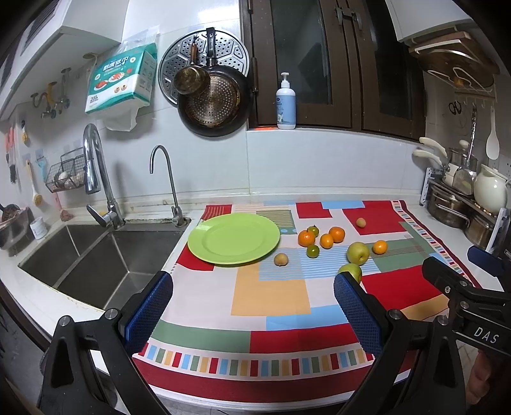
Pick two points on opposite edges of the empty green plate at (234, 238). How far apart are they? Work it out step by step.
Physical span: about 22.3 cm
Opposite edges: (187, 243), (280, 235)
Span in the image = sqrt((280 - 187)^2 + (243 - 235)^2) = 93 px
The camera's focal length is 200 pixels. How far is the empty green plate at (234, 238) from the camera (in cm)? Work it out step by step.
Distance = focal length * physical span / span in the image = 200 * 22.3 / 93 = 48.0 cm
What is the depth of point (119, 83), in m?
0.38
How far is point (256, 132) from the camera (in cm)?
56.4
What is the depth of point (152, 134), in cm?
56.5
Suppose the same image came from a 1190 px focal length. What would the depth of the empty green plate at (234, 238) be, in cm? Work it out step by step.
Distance = focal length * physical span / span in the image = 1190 * 22.3 / 93 = 285.3 cm
